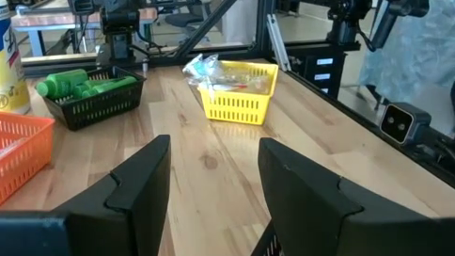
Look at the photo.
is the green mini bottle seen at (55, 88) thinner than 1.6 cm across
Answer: No.
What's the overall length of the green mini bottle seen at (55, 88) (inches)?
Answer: Roughly 3.4 in.
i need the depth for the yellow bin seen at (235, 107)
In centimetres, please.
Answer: Looks like 46.5 cm.
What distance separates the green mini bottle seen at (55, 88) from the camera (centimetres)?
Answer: Close to 46.9 cm.
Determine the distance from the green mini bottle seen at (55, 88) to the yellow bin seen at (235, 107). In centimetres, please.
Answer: Approximately 27.8 cm.
